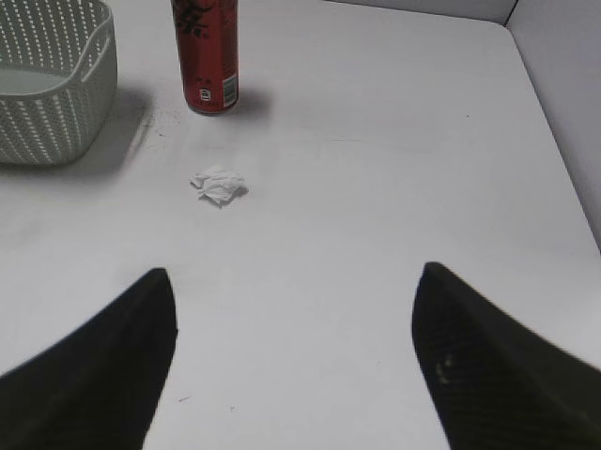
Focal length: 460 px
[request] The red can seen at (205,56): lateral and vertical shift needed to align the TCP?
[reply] Left: 0.076 meters, then up: 0.026 meters.
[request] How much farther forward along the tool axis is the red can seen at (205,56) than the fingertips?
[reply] Approximately 0.334 meters.
